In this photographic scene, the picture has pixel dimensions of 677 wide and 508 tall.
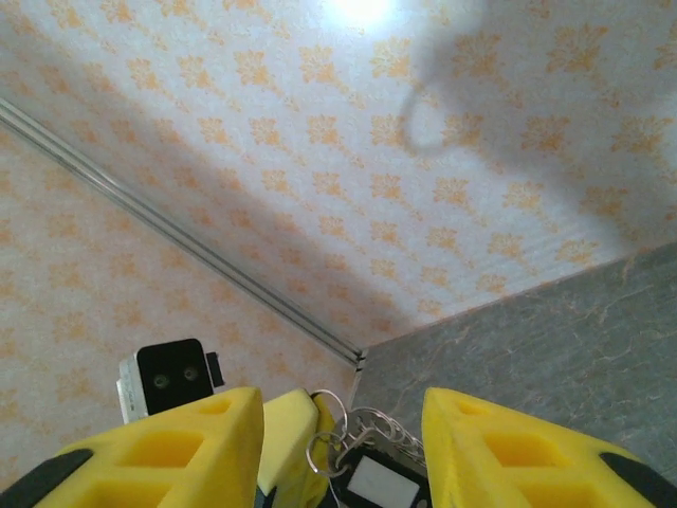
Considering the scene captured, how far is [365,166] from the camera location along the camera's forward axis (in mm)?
604

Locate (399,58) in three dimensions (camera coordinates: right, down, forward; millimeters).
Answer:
(65, -222, 476)

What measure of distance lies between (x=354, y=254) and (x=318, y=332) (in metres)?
0.291

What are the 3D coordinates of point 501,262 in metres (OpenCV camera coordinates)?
(0.251, 0.020, 0.651)

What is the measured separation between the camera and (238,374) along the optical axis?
83.9 centimetres

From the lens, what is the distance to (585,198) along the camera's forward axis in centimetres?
52.4

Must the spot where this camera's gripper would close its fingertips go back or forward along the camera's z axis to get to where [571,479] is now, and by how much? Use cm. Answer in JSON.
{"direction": "back", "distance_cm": 3.6}

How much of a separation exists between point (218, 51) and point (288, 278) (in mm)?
472

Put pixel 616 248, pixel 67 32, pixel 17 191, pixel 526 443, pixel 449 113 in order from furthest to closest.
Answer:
pixel 17 191, pixel 67 32, pixel 616 248, pixel 449 113, pixel 526 443

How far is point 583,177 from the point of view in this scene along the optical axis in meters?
0.505

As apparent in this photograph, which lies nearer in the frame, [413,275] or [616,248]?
[616,248]

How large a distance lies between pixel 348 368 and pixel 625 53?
811mm

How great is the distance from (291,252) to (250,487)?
735mm

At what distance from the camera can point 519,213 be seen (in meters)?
0.573

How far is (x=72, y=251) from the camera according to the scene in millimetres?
741

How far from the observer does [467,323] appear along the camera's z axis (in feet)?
2.405

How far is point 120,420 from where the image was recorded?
689mm

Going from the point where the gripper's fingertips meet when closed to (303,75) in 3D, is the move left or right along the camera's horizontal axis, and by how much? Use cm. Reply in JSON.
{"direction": "left", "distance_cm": 5.1}

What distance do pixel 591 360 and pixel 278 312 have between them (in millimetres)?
624

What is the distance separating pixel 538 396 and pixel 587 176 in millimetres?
285

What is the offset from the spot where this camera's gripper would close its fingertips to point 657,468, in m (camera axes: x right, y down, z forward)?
(0.298, 0.171, 0.296)

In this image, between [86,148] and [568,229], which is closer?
[568,229]

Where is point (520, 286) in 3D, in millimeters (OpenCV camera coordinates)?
(291, 58, 674)

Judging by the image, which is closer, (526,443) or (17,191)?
(526,443)

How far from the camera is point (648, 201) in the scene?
0.499 m

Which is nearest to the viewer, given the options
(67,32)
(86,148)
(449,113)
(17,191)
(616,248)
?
(449,113)

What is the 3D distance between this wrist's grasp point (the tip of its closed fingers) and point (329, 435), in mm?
99
